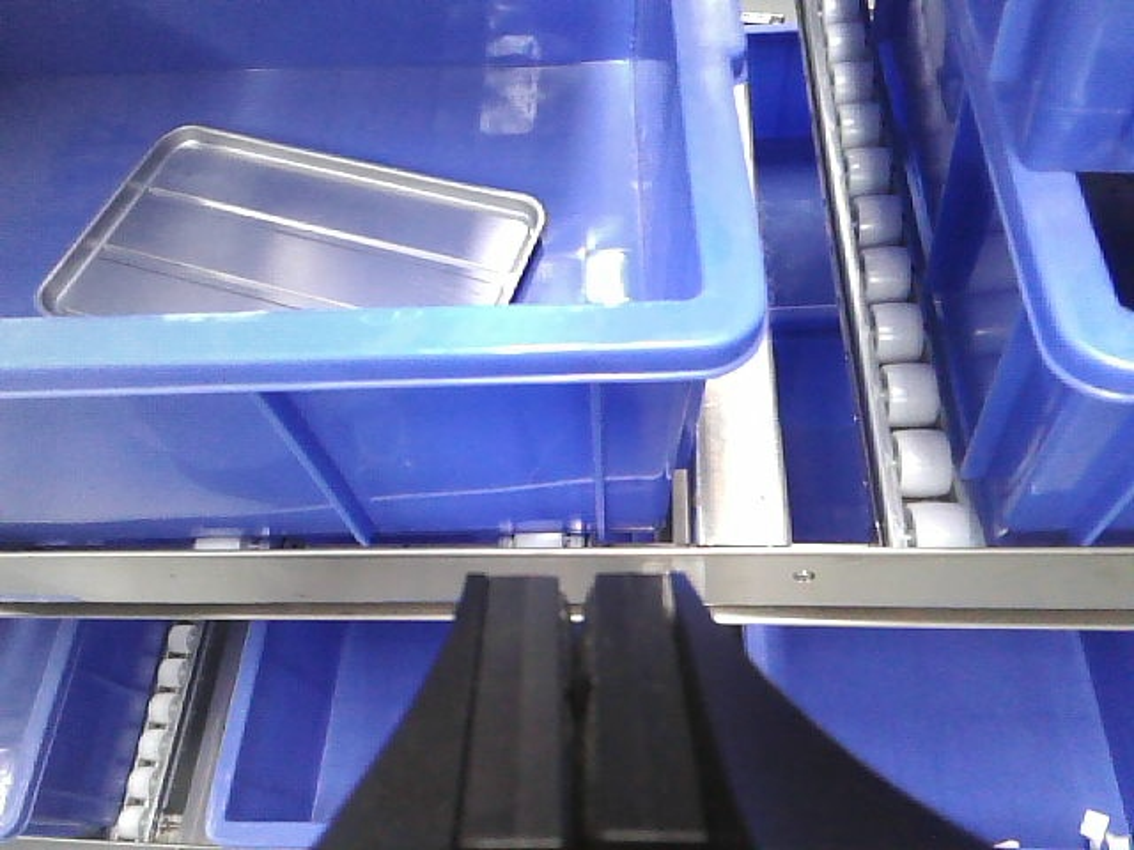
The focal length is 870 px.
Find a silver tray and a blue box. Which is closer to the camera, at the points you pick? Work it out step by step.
Silver tray: at (295, 239), depth ≈ 49.3 cm
Blue box: at (443, 339), depth ≈ 24.0 cm
Compare the depths: 24.0 < 49.3
Closer to the camera: blue box
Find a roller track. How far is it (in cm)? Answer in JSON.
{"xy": [886, 319], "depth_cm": 45.0}
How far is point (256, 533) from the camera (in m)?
0.39
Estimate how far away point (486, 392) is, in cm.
27.3
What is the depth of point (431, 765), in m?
0.08
